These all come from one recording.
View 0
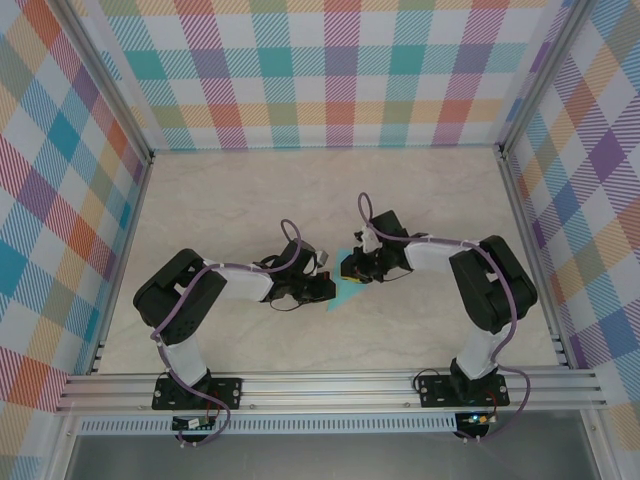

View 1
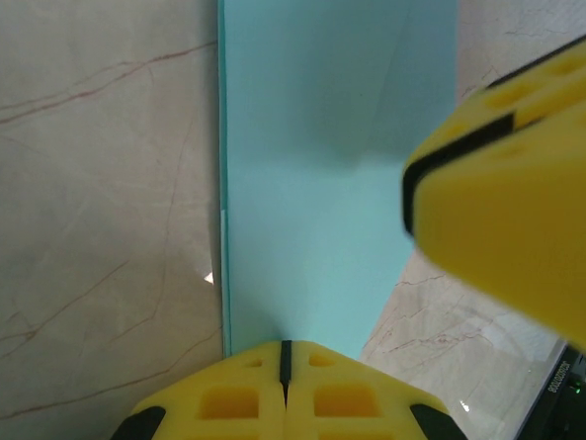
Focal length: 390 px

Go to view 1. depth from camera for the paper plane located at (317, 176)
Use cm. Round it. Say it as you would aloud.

Nine centimetres.

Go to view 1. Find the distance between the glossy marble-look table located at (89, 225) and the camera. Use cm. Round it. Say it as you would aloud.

Six centimetres.

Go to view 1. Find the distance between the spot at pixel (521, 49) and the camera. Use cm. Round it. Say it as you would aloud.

Seventeen centimetres.

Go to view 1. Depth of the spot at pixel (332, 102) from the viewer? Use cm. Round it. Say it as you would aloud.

Nine centimetres.

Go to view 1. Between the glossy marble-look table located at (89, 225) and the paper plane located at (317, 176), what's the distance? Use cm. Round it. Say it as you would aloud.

Five centimetres.

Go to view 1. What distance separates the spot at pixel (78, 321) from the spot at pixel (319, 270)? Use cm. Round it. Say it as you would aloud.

Six centimetres.

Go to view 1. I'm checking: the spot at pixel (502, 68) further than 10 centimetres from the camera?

Yes.

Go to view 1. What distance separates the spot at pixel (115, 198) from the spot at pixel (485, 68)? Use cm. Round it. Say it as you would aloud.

Fifteen centimetres.

